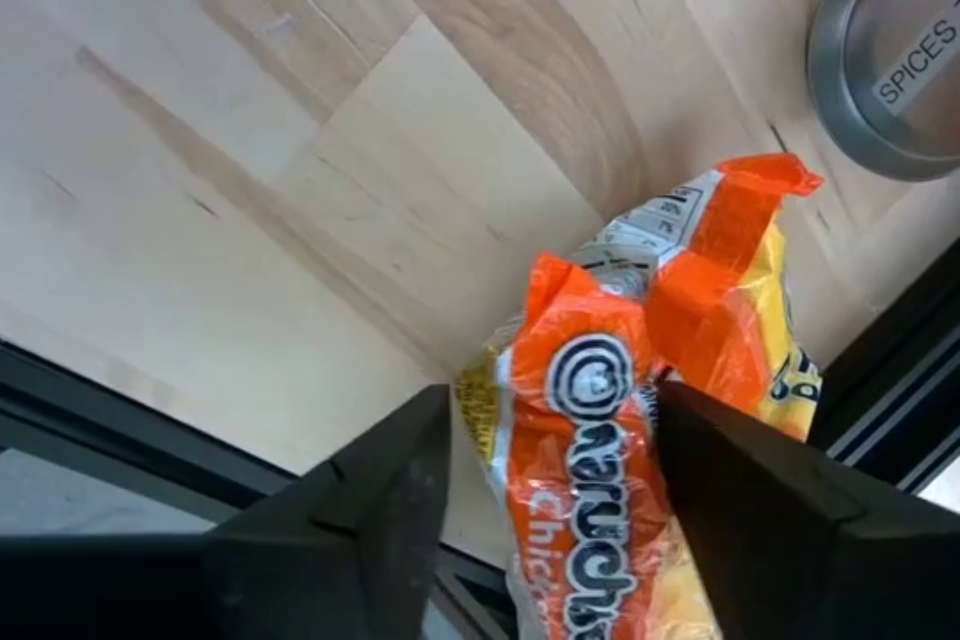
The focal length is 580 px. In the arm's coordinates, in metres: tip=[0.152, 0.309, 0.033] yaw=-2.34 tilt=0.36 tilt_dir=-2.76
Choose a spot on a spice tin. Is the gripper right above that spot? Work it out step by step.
Spice tin: pixel (923, 72)
Where the gripper would land: (567, 413)
Gap right in the image ≈ 0.088 m
Gap up in the image ≈ 0.056 m
Image right, in the arm's axes = (cos(yaw), sin(yaw)) = (cos(-2.34), sin(-2.34)) = (-0.696, -0.718)
Image up, in the arm's axes = (-sin(yaw), cos(yaw)) = (0.718, -0.696)
Move = gap right × image right + gap up × image up = 0.088 × (-0.696, -0.718) + 0.056 × (0.718, -0.696) = (-0.021, -0.102) m
Target = tip + move = (0.152, 0.309) + (-0.021, -0.102) = (0.131, 0.207) m
Distance to move = √((-0.021)² + (-0.102)²) = 0.104 m
Lined up (within 0.02 m)? 0.104 ≥ 0.02, so no
